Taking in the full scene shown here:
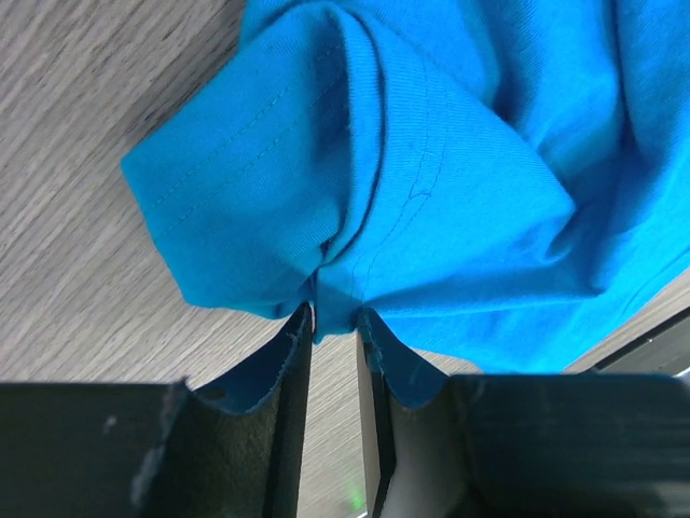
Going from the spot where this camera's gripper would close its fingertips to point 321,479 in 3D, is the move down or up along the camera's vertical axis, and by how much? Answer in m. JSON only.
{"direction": "down", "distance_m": 0.132}

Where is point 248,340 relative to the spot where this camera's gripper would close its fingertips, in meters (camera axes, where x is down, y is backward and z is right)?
(0.013, -0.017, -0.035)

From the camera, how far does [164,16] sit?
8.8 centimetres

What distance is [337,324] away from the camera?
0.495 feet

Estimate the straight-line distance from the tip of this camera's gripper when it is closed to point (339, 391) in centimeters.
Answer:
8.1

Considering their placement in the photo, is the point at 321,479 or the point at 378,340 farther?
the point at 321,479

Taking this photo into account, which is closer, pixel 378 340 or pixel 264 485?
pixel 264 485

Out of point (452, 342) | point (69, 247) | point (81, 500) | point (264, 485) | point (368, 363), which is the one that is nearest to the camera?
point (81, 500)

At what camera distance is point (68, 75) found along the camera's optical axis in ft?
0.295

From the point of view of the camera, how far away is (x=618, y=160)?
5.26 inches

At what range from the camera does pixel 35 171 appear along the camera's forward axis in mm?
100

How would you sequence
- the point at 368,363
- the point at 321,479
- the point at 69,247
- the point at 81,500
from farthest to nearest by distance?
1. the point at 321,479
2. the point at 69,247
3. the point at 368,363
4. the point at 81,500

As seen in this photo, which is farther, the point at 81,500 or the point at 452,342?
the point at 452,342

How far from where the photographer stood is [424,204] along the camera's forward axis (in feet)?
0.390

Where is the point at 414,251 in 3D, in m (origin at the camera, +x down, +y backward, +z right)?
(-0.003, -0.137, 0.022)

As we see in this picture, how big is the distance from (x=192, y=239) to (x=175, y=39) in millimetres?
47

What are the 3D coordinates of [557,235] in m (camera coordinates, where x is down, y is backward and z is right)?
(-0.010, -0.159, 0.080)

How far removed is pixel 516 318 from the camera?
0.190 meters

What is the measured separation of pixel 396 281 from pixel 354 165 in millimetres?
58

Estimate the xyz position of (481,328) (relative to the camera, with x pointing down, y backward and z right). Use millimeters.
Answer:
(29, -181, 58)

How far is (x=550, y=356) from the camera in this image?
217mm

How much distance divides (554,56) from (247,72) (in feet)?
0.237

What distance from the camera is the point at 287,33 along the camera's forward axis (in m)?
0.088

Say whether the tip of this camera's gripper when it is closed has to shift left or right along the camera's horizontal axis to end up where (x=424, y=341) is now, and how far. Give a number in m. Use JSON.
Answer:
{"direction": "right", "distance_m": 0.035}

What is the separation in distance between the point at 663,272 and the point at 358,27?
233mm

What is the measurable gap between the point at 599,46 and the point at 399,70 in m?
0.054

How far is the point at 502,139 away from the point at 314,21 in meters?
0.057
